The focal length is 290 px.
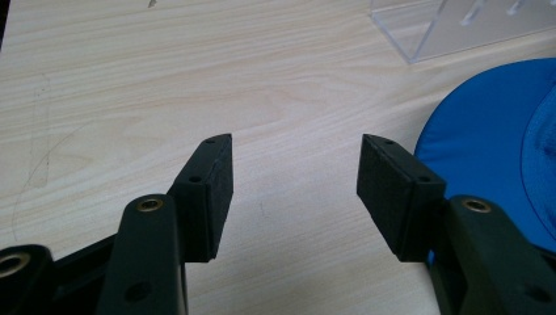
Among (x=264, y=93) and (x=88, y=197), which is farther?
(x=264, y=93)

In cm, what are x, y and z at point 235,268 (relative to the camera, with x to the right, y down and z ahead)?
(-2.1, 5.3, 13.7)

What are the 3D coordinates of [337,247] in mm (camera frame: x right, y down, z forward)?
(30, 45, 144)

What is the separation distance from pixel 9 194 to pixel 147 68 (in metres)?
0.11

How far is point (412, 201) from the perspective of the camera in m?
0.08

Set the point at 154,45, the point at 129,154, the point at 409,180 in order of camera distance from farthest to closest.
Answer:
the point at 154,45 > the point at 129,154 > the point at 409,180

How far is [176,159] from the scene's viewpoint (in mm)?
166

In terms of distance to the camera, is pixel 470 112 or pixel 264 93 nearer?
pixel 470 112

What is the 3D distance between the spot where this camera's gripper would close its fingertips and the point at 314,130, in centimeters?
7.4

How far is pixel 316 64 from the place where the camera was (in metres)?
0.21

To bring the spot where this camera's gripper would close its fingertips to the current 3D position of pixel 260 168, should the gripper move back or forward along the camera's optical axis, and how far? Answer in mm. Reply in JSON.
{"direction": "forward", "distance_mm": 57}

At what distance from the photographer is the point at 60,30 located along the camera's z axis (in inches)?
8.64

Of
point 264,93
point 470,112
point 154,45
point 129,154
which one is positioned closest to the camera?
point 470,112

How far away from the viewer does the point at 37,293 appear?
0.06 metres

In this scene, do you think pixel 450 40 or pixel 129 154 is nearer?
pixel 129 154

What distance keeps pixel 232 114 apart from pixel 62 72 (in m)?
0.13

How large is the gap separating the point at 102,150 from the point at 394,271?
17.4 centimetres

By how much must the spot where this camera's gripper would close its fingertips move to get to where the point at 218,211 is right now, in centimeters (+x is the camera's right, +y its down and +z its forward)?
(-2.3, 2.1, -2.1)

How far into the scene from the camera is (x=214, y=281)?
0.440 ft

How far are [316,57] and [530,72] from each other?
12.5 centimetres

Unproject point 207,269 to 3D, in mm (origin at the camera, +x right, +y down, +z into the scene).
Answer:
(-34, 54, 137)

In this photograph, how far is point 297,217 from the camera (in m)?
0.15

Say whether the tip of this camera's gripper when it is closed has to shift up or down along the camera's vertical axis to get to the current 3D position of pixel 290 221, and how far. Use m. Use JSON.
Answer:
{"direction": "down", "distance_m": 0.038}

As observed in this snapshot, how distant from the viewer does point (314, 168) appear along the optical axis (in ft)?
0.54

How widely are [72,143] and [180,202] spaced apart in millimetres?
136

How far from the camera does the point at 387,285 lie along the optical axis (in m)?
0.14

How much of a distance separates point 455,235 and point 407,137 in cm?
12.3
